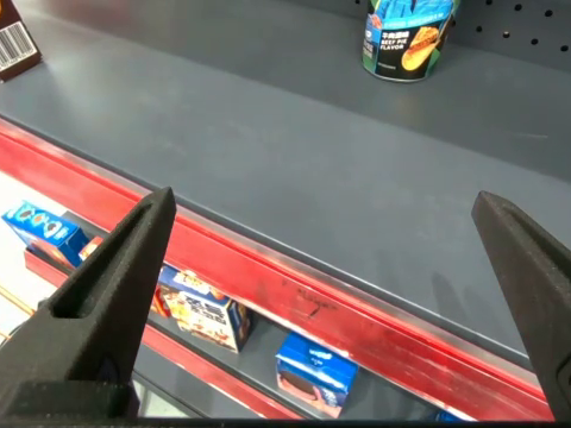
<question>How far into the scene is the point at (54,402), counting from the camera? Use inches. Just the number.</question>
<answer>2.3</answer>
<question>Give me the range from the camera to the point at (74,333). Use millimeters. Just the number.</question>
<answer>70</answer>
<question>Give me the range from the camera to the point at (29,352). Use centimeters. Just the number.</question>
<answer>6.7</answer>
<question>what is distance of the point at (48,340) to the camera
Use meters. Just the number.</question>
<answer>0.069</answer>
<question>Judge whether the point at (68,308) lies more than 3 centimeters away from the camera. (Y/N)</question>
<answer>Y.</answer>
